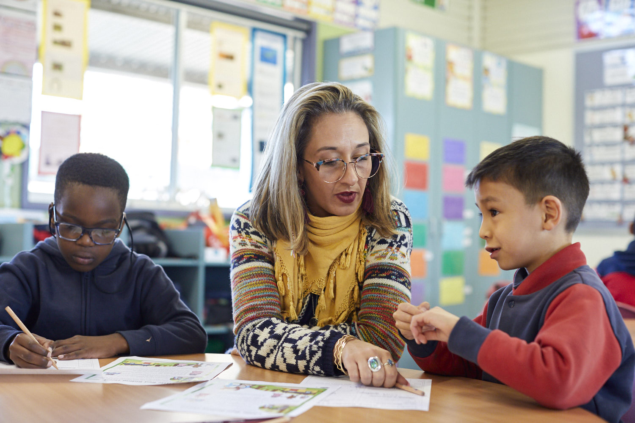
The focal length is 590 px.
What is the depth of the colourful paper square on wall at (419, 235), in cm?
453.9
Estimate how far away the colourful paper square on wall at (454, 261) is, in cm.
471.5
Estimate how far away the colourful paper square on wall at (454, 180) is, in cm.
476.6
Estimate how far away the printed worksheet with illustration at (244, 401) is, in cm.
98.4
